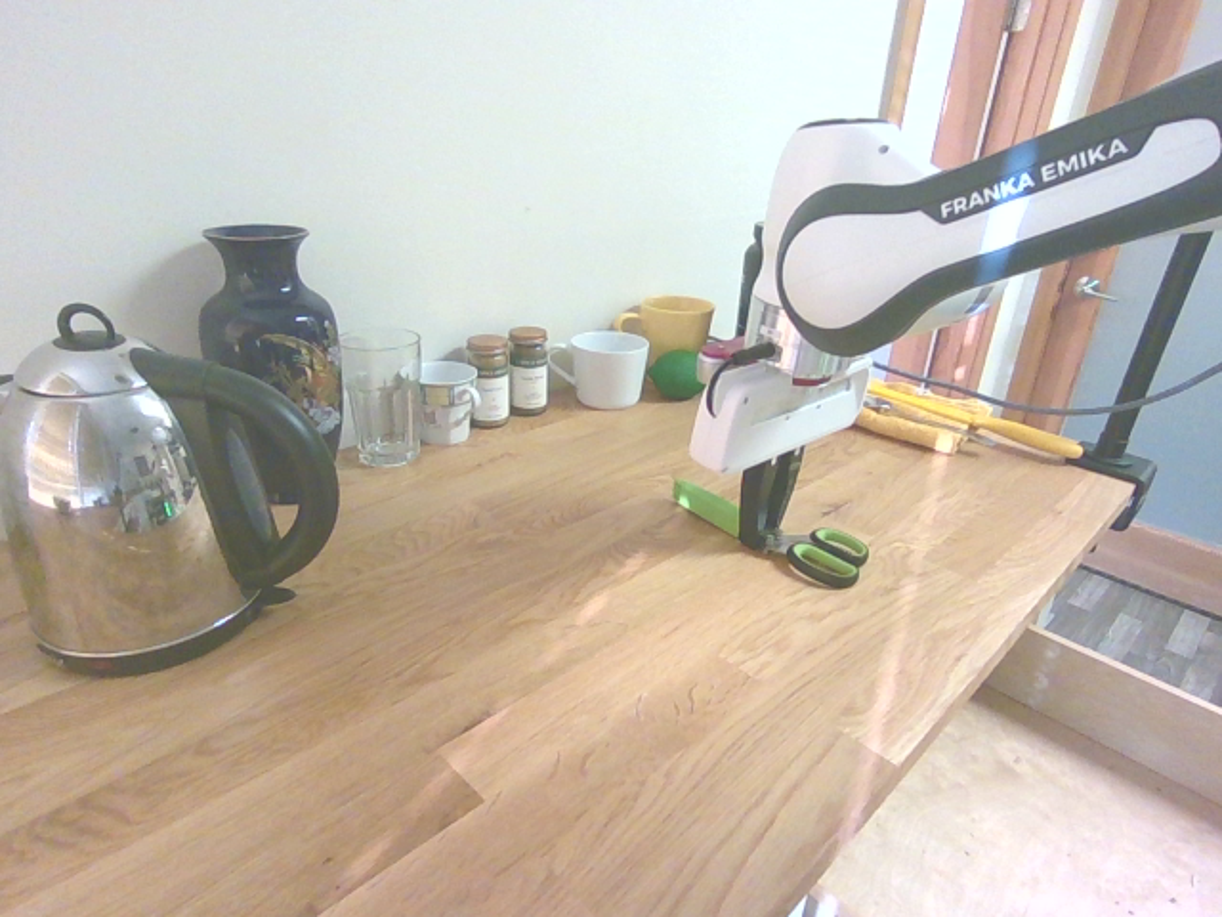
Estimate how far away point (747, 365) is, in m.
0.558
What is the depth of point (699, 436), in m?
0.569
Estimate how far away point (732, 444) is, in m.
0.559
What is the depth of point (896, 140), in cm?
49.4
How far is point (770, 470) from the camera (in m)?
0.628
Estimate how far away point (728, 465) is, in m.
0.568
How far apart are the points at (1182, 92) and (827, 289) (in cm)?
17.1
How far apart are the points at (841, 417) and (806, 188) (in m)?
0.222
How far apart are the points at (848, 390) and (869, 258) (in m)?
0.260
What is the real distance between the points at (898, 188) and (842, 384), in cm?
26.5
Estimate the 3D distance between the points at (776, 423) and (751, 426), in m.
0.033
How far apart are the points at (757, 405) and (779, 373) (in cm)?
3.1
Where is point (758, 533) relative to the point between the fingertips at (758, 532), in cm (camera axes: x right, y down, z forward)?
-0.4, 0.0, -1.8
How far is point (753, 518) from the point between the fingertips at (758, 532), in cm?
2.6
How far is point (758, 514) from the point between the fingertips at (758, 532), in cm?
3.4
